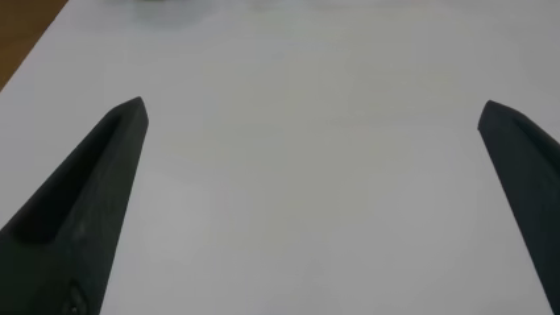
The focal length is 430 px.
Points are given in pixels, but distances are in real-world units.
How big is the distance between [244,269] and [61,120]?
202 mm

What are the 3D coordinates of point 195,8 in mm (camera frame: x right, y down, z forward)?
(-92, -163, 455)

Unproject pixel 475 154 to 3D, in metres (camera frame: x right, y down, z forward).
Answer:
(0.139, -0.002, 0.303)

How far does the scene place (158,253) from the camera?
0.257 meters

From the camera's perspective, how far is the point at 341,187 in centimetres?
28.7

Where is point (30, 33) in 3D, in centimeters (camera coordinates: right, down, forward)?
(-109.8, -54.6, 183.2)

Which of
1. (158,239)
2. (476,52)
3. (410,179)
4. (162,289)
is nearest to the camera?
(162,289)

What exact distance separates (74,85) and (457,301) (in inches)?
13.31

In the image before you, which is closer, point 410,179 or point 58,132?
point 410,179

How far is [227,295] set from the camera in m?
0.238

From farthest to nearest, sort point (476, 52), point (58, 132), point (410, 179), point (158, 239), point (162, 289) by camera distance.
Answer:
1. point (476, 52)
2. point (58, 132)
3. point (410, 179)
4. point (158, 239)
5. point (162, 289)

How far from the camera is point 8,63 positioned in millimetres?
1672

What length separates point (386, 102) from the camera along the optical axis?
34.4 centimetres

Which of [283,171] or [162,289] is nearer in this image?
[162,289]

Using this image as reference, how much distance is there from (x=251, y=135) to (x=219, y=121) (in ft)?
0.097

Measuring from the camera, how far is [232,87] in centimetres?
36.1

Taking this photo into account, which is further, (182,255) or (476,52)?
(476,52)

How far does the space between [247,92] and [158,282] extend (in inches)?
6.78

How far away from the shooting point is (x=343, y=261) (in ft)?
0.823

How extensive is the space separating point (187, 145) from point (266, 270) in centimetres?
11.7

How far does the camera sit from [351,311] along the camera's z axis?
23.1 centimetres

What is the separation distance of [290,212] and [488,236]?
0.121 m

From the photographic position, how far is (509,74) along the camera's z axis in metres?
0.365
